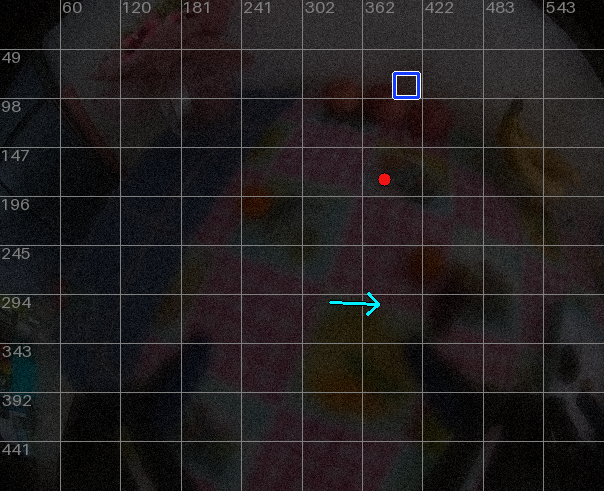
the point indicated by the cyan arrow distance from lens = 21.5 centimeters
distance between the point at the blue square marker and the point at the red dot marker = 24.3 centimeters
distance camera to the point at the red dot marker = 27.0 centimeters
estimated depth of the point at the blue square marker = 30.3 centimeters
